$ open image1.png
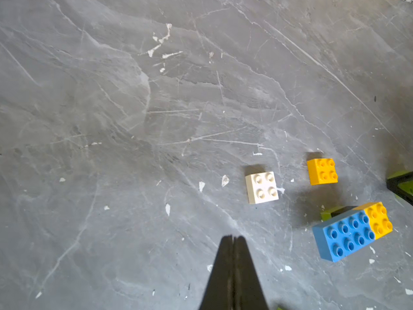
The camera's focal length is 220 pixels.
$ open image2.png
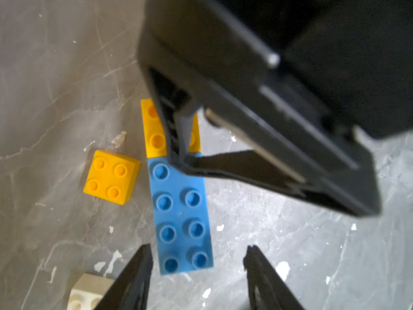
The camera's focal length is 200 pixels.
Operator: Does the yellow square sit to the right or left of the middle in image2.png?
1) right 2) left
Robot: 2
